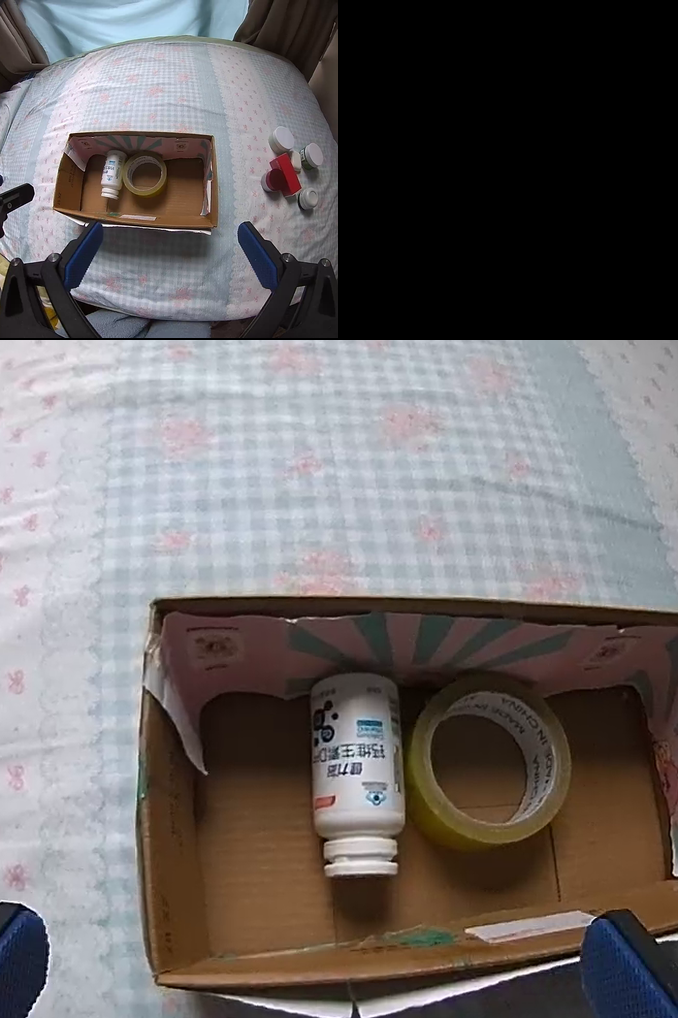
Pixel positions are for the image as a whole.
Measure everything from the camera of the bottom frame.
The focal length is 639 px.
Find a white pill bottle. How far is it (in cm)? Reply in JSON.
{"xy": [357, 771], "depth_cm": 32.6}
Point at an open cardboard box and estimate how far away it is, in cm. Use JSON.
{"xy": [524, 941], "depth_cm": 26.9}
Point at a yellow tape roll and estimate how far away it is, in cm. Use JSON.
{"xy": [487, 760], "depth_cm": 38.2}
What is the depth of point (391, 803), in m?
0.324
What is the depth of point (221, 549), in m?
0.408
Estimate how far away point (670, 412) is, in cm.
48.9
